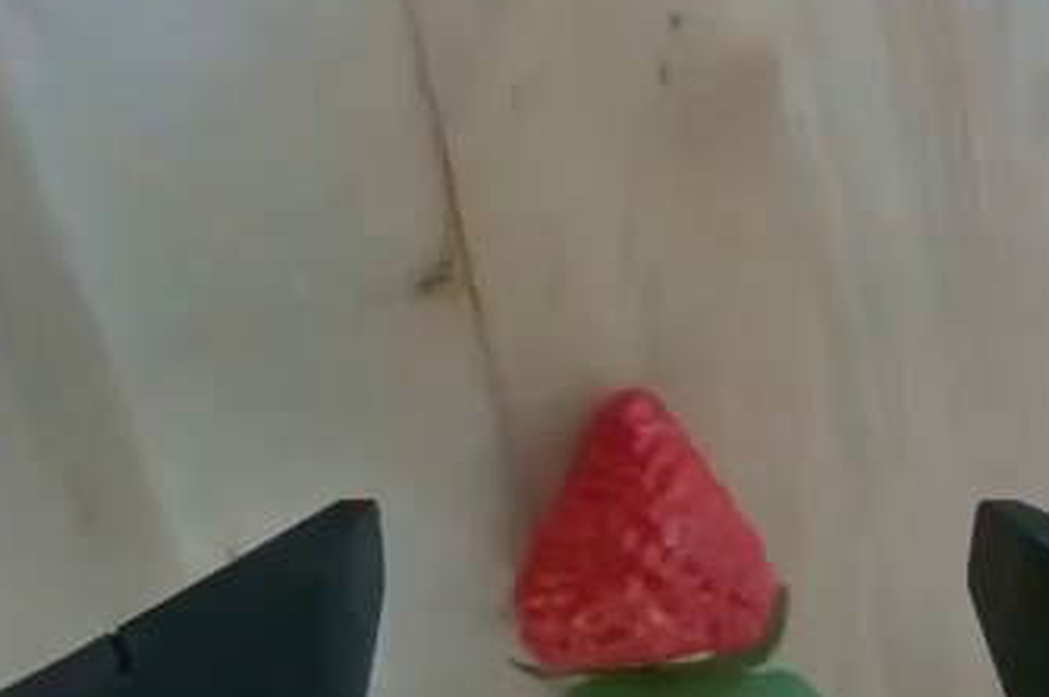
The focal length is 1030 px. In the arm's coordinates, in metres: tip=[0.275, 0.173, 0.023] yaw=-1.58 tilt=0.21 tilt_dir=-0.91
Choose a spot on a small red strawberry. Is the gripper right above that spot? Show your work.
Small red strawberry: at (654, 607)
Where the gripper would land: (673, 490)
Gap right in the picture ≈ -0.004 m
Gap up in the picture ≈ -0.012 m
Picture right, in the arm's axes = (cos(yaw), sin(yaw)) = (cos(-1.58), sin(-1.58)) = (-0.009, -1.000)
Picture up, in the arm's axes = (-sin(yaw), cos(yaw)) = (1.000, -0.009)
Move = gap right · picture right + gap up · picture up = -0.004 · (-0.009, -1.000) + (-0.012) · (1.000, -0.009) = (-0.012, 0.004) m
Target = tip + move = (0.275, 0.173) + (-0.012, 0.004) = (0.263, 0.177) m
Distance to move = √((-0.012)² + 0.004²) = 0.013 m
Lined up (within 0.02 m)? 0.013 < 0.02, so yes
